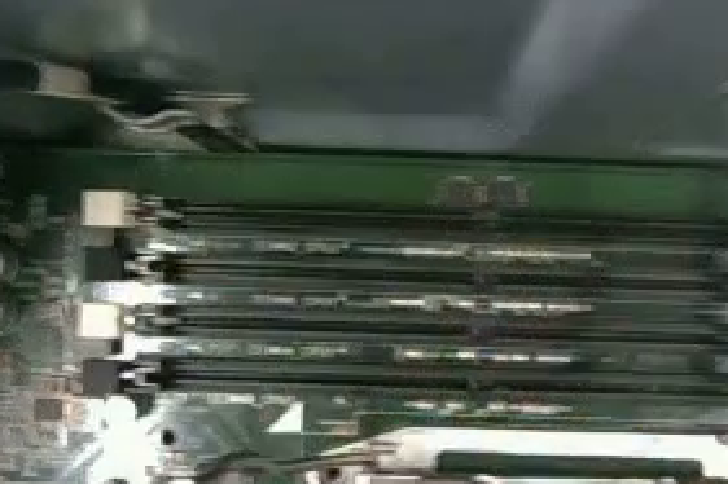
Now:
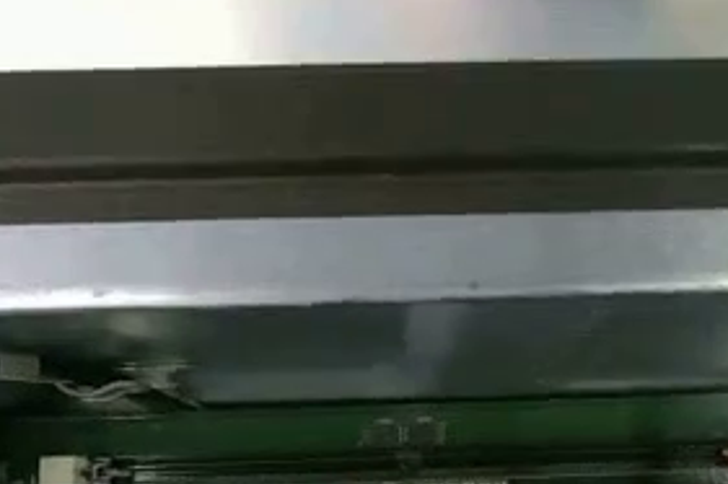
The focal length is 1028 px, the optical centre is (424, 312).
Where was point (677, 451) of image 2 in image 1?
out of view
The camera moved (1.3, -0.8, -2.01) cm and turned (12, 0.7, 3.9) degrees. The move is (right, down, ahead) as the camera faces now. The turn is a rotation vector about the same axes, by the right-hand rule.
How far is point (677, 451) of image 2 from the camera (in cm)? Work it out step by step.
Same point in image 1: out of view, so can't triangulate
Depth by eye ≈ 22.4 cm
